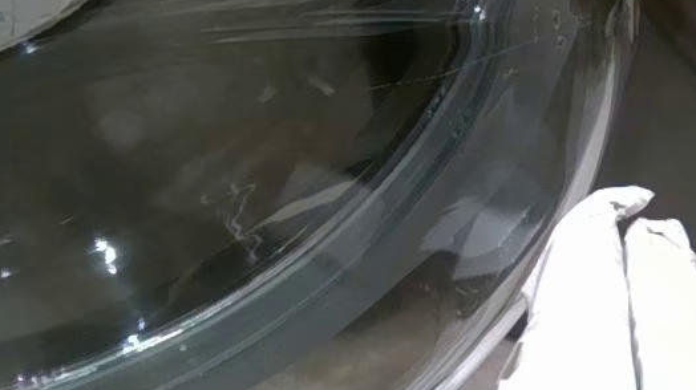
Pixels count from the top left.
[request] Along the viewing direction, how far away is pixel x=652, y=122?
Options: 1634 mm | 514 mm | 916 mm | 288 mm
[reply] 514 mm
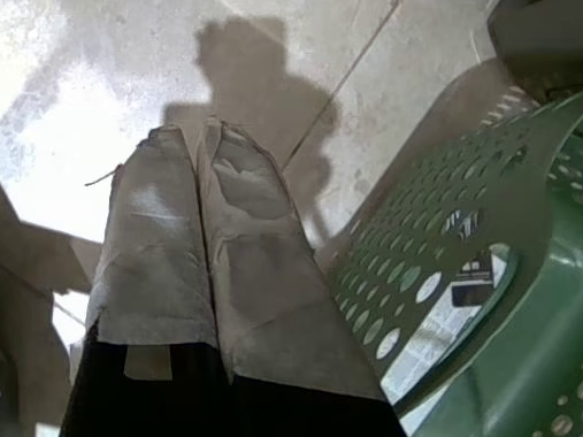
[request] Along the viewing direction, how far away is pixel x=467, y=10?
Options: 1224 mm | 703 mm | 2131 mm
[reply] 703 mm
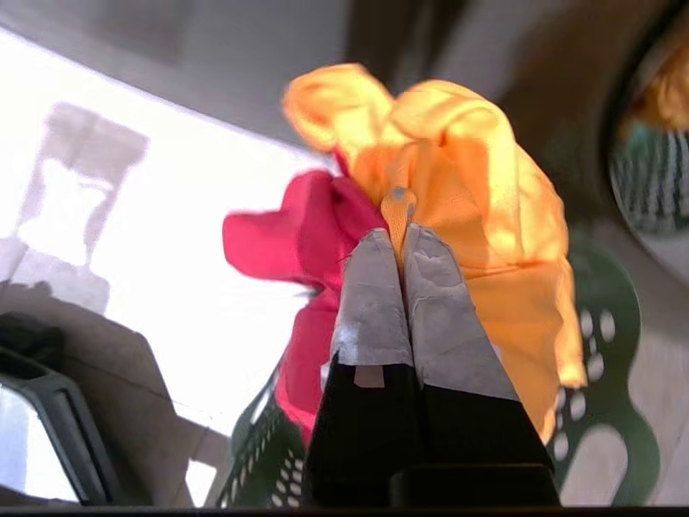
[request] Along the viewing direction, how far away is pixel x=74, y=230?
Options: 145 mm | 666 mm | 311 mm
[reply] 666 mm
